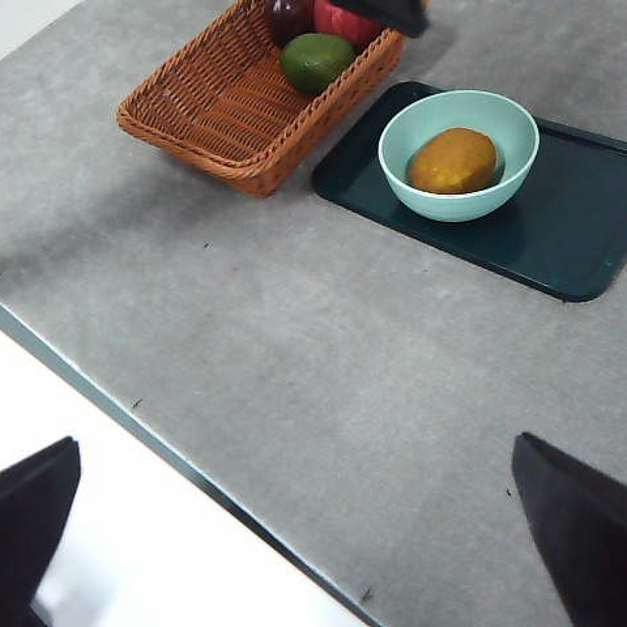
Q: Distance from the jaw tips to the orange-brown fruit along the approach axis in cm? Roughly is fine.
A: Around 36 cm
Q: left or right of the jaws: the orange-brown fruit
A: Right
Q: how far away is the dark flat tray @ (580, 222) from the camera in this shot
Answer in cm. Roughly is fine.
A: Around 46 cm
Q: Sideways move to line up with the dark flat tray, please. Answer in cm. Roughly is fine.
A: Right 22 cm
